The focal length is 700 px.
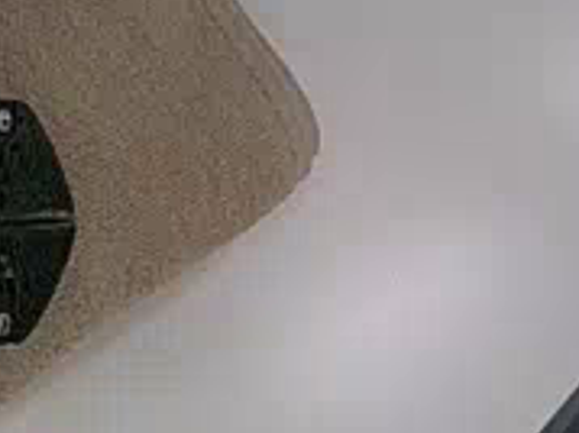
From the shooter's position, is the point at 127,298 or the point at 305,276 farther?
the point at 305,276

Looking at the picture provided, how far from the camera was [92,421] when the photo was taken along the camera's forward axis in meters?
0.286

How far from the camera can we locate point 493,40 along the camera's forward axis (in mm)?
406

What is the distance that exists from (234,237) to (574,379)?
1.009ft

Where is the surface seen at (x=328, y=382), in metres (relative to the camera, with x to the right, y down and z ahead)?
(0.020, 0.085, 0.357)

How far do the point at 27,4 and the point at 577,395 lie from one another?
6.641ft

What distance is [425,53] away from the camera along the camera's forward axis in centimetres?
37.5

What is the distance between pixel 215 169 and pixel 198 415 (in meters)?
0.111

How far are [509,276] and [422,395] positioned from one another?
9.6cm

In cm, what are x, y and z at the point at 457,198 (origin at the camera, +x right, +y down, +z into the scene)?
(9.7, -1.0, 39.9)

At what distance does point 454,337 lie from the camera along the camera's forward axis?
1.342 ft

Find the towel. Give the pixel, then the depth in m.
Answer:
(127, 92), 0.271 m

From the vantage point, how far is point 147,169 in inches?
11.00

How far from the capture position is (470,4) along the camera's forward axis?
39.2cm

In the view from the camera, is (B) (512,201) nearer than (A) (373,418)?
No

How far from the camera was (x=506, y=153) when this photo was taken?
0.422 m

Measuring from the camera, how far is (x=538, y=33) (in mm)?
429

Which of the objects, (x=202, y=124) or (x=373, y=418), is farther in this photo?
(x=373, y=418)
